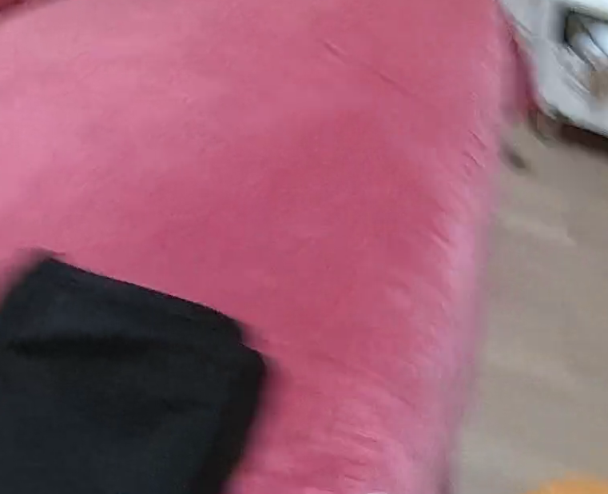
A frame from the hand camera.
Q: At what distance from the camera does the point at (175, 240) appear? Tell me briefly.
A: The point at (175, 240) lies at roughly 28.2 centimetres from the camera.
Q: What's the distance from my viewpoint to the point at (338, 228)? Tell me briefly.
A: Relative to the camera, the point at (338, 228) sits at a depth of 28.6 centimetres.
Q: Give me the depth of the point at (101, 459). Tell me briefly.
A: Looking through the camera, the point at (101, 459) is about 17.3 centimetres away.
